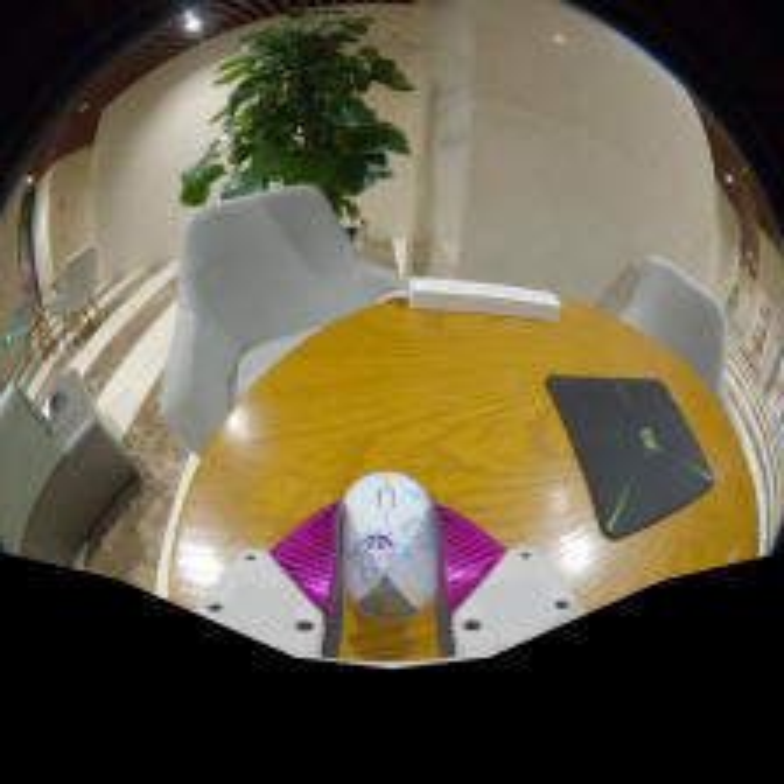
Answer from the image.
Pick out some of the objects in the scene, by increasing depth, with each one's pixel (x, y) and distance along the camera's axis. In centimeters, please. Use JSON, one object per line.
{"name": "white power strip", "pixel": [446, 295], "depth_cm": 40.4}
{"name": "gray chair", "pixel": [260, 271], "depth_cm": 80.0}

